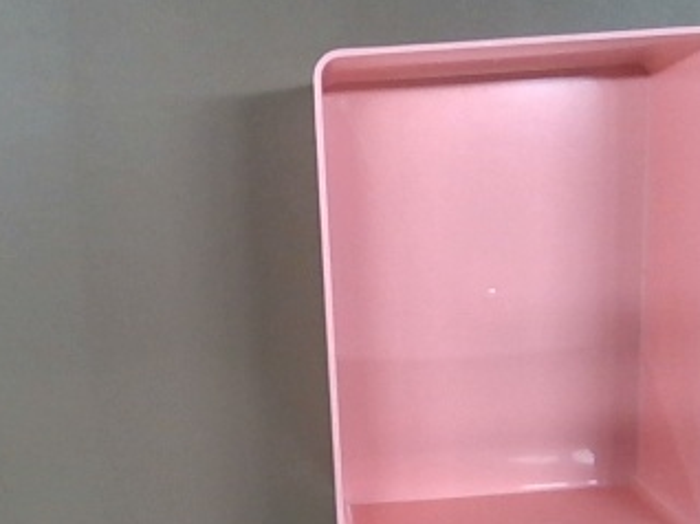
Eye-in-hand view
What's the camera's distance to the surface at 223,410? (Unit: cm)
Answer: The depth is 59.7 centimeters.
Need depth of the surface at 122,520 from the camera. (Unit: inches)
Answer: About 23.6 inches from the camera.
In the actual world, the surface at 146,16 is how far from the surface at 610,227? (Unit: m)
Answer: I get 0.342 meters.
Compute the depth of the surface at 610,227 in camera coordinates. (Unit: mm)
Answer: The surface at 610,227 sits about 606 millimeters away.
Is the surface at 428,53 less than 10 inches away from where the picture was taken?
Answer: nope
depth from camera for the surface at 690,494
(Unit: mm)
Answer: Roughly 566 millimeters from the viewpoint.
